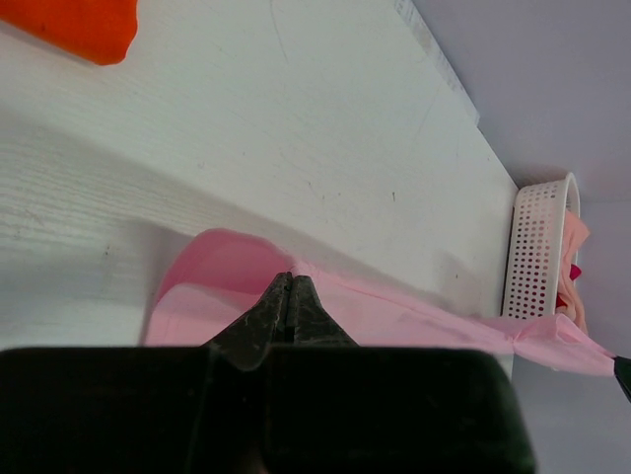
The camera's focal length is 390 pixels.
Input: What's the range from the camera to point (x=163, y=50) in centimetres?
Output: 19.7 centimeters
Input: What's the range from the camera to point (x=188, y=140) in centimetres?
Output: 21.1 centimeters
Input: What's the range from the camera to point (x=18, y=199) in centimetres?
Output: 15.4 centimeters
Input: What's the range from the camera to point (x=222, y=29) in centimetres?
Output: 22.3 centimeters
Input: What's the range from the camera to point (x=497, y=181) in centimetres?
Output: 64.2 centimeters
Input: What's the range from the camera to point (x=564, y=284) in centimetres?
Output: 66.1 centimeters
